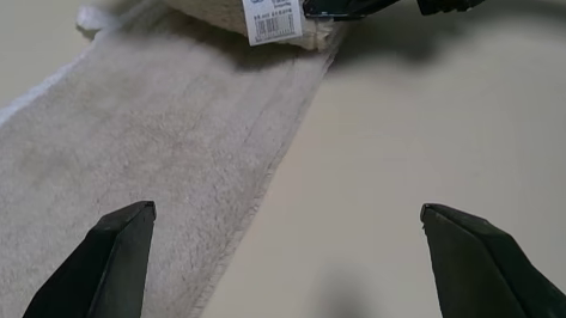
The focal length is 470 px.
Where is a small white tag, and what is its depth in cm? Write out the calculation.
Position in the image: (268, 4)
Opposite edges: (243, 10), (298, 0)
Span in the image = sqrt((298 - 243)^2 + (10 - 0)^2) = 56 px
Physical span ≈ 2.8 cm
Distance = focal length * physical span / span in the image = 470 * 2.8 / 56 = 23.5 cm
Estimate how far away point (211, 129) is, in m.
0.22
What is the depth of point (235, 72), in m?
0.25
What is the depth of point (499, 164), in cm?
22.1
